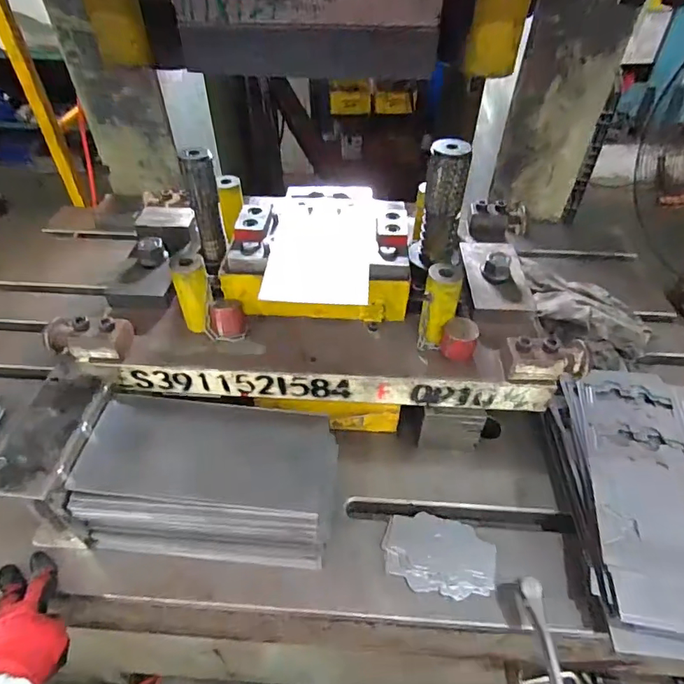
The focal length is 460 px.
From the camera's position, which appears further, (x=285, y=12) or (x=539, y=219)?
(x=539, y=219)

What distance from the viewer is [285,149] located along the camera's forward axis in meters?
2.296

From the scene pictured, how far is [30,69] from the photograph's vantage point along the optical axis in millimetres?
1020

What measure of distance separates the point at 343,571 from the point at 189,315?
35.0cm

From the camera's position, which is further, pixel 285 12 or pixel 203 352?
pixel 203 352

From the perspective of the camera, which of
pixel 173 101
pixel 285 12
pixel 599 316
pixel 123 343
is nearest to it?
pixel 285 12

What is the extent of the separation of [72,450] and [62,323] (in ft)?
0.547

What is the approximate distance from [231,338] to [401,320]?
217 millimetres

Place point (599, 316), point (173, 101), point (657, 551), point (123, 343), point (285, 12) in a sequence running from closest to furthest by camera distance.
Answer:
point (285, 12)
point (657, 551)
point (123, 343)
point (599, 316)
point (173, 101)

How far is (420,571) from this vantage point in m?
0.508

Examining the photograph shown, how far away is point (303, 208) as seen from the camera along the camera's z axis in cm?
64.9

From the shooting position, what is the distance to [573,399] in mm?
613

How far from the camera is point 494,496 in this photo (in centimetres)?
58.7

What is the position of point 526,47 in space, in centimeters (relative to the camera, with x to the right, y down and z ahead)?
(33.1, -52.8, 83.4)

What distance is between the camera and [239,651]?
93.4 centimetres

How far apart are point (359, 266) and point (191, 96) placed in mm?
757

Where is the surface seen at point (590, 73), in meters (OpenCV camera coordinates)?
(0.446, -0.481, 0.833)

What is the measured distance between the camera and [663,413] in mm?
595

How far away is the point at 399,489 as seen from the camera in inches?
23.49

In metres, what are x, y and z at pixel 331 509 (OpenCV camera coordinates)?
(-0.012, 0.195, 0.541)

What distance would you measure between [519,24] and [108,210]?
96.4 centimetres

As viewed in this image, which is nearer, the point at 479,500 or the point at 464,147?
the point at 464,147

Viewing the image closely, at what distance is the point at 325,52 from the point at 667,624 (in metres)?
0.632
